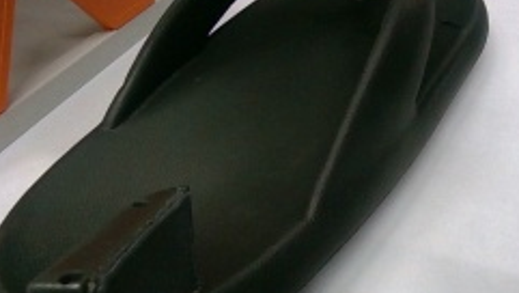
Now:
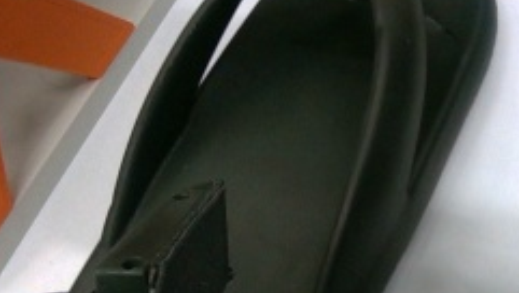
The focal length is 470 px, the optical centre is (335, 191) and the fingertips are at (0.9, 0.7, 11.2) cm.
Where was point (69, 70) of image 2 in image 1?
[91, 11]
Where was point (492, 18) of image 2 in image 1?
[484, 19]
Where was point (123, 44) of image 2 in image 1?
[143, 10]
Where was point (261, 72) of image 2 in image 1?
[272, 31]
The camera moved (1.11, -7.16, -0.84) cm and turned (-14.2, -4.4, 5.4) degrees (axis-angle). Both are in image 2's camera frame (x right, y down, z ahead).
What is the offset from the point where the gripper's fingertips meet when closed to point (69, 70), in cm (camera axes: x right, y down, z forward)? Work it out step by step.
In image 1: (91, 11)
Lens distortion: small
Corrected for the turn = (91, 11) rotated by (14.2, 4.4, -5.4) degrees = (84, -103)
Parallax in y = -103 - 70 = -173 px
Pixels from centre = -103 - 191 = -294 px
Depth = (focal length · move down - pixels from centre · move ahead) / parallax = (470 · (-7.16) - (-294) · (-0.84)) / (-173) = (-3365.2 - 246.96) / (-173) = -3612.16 / (-173) = 20.9 cm
Right of the camera = (x - centre x) · depth / focal length = (69 - 335) · 20.9 / 470 = -11.8 cm
Down from the camera = (y - centre y) · depth / focal length = (70 - 191) · 20.9 / 470 = -5.4 cm
From the fingertips = (right, down, depth) - fingertips = (-11.8, -5.4, 20.9) - (0.9, 0.7, 11.2) = (-12.7, -6.1, 9.7) cm
Between the fingers? no
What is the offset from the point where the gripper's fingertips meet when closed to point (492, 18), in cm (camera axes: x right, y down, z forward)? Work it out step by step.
In image 1: (484, 19)
Lens distortion: small
Corrected for the turn = (484, 19) rotated by (14.2, 4.4, -5.4) degrees = (524, -156)
Parallax in y = -156 - 18 = -174 px
Pixels from centre = -156 - 191 = -347 px
Depth = (focal length · move down - pixels from centre · move ahead) / parallax = (470 · (-7.16) - (-347) · (-0.84)) / (-174) = (-3365.2 - 291.48) / (-174) = -3656.68 / (-174) = 21.0 cm
Right of the camera = (x - centre x) · depth / focal length = (492 - 335) · 21.0 / 470 = 7.0 cm
Down from the camera = (y - centre y) · depth / focal length = (18 - 191) · 21.0 / 470 = -7.7 cm
From the fingertips = (right, down, depth) - fingertips = (7.0, -7.7, 21.0) - (0.9, 0.7, 11.2) = (6.1, -8.4, 9.8) cm
Between the fingers? no
